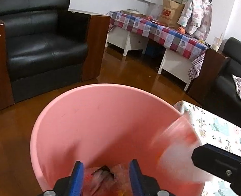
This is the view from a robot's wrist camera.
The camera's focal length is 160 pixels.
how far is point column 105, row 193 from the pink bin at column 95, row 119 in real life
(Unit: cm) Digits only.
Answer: 16.0
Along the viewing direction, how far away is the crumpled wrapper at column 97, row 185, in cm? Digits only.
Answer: 29.8
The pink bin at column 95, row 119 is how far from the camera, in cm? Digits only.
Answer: 28.1
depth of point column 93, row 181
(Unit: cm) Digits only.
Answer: 30.7
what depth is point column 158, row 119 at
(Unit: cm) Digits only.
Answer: 26.8
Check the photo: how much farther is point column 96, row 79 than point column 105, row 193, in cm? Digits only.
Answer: 105.0
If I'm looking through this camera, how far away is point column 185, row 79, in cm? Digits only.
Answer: 154.8
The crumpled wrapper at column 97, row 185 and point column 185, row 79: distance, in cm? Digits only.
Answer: 149.8
